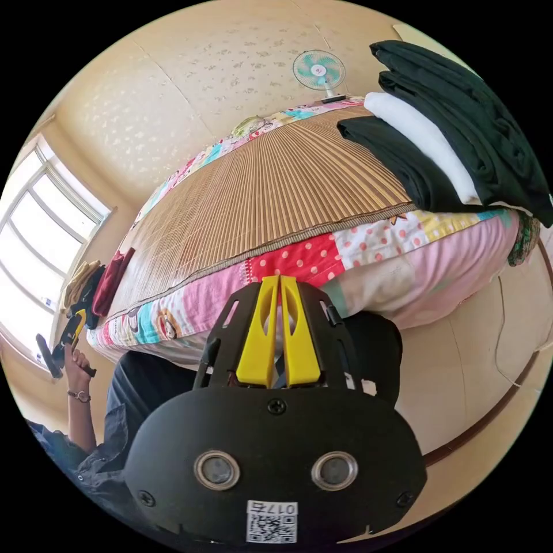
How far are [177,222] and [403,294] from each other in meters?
0.633

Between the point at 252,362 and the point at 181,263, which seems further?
the point at 181,263

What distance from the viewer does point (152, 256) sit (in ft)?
1.421

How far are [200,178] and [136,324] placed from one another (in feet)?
2.367

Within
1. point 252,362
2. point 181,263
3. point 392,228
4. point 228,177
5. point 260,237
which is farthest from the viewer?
point 228,177

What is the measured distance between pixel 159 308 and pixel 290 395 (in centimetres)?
34.0

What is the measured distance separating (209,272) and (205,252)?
0.065 metres

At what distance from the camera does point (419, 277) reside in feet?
0.515

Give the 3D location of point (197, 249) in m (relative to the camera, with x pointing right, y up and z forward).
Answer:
(-0.167, 0.068, 0.310)

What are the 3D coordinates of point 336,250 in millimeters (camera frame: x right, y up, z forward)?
(68, 37, 181)

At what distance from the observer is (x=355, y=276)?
173 millimetres

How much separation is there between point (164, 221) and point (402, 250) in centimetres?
78.2

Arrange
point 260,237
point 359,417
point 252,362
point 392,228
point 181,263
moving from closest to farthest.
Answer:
point 359,417, point 252,362, point 392,228, point 260,237, point 181,263

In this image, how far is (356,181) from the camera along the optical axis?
228 millimetres

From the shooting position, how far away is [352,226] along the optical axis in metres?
0.189

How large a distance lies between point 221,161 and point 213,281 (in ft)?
2.661

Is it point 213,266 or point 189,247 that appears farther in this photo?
point 189,247

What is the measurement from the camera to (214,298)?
0.229 meters

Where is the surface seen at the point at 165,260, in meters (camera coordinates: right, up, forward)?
(-0.301, 0.058, 0.372)

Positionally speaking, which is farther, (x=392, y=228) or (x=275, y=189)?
(x=275, y=189)

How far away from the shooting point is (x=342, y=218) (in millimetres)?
198

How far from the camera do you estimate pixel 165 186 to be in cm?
121.9

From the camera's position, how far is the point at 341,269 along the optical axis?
0.550ft
